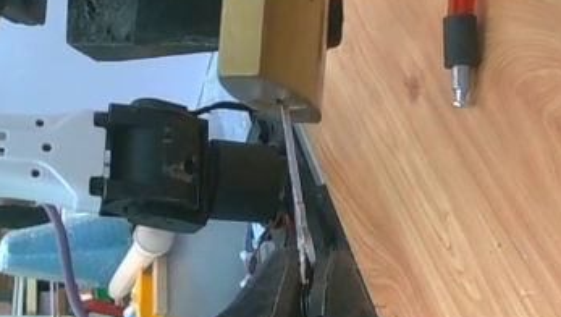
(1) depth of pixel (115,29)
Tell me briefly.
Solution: Roughly 0.20 m from the viewpoint.
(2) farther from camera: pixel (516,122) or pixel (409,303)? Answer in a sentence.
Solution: The farther one is pixel (409,303).
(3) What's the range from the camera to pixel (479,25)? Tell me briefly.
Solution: Approximately 0.35 m.
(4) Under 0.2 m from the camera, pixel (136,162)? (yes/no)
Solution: No
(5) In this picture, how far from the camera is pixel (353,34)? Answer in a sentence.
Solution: That's 0.48 m.
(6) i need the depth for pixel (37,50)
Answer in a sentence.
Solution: It's about 0.78 m away.
